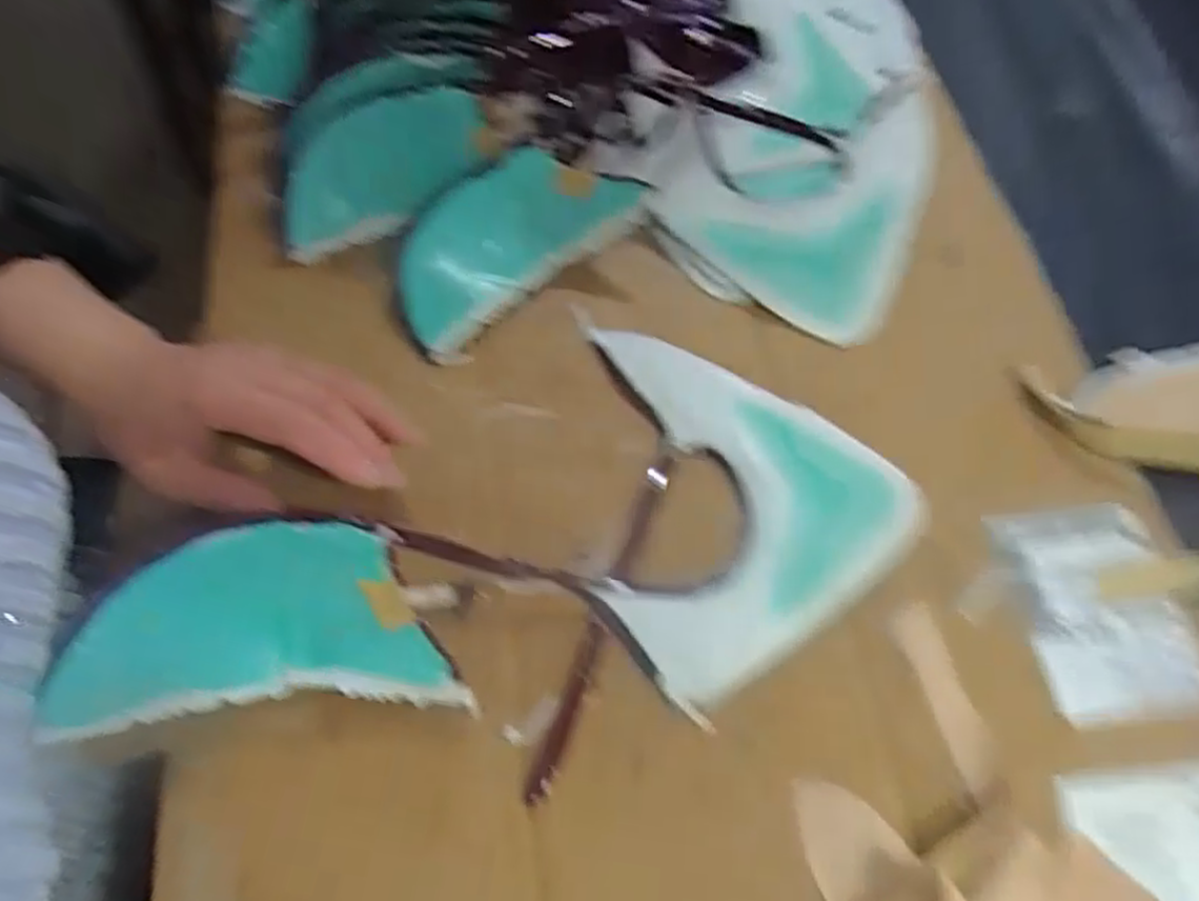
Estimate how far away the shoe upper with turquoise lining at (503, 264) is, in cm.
45.7
